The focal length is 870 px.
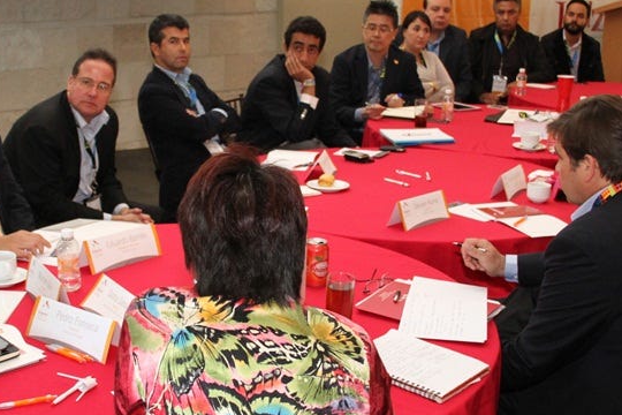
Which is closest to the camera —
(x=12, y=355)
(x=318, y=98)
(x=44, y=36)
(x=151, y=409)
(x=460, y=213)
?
(x=151, y=409)

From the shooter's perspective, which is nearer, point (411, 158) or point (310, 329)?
point (310, 329)

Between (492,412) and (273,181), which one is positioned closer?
(273,181)

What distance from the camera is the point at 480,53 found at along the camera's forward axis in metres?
7.16

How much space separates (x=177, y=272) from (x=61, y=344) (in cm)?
57

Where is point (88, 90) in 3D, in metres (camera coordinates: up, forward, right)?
(0.51, 3.71, -0.97)

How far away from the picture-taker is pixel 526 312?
3230mm

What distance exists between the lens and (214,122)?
14.9 ft

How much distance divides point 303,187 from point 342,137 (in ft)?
5.80

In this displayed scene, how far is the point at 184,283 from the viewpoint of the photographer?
98.4 inches

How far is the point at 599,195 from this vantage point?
253 cm

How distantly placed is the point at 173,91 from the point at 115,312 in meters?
2.45

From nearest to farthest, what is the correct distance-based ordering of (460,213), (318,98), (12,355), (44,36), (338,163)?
(12,355) → (460,213) → (338,163) → (318,98) → (44,36)

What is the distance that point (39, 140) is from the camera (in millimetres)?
3701

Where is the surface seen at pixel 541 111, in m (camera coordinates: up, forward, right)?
(0.60, 5.59, 1.43)

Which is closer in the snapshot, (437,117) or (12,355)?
(12,355)

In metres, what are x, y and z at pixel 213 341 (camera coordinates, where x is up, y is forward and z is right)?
(-0.20, 1.30, -0.15)

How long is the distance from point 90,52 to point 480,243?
1.90m

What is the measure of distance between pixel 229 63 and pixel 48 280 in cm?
547

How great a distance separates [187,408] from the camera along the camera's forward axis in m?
1.28

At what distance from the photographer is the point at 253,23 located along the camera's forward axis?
7608mm

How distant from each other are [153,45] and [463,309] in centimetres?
271

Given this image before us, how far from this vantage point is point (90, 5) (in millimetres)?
6603
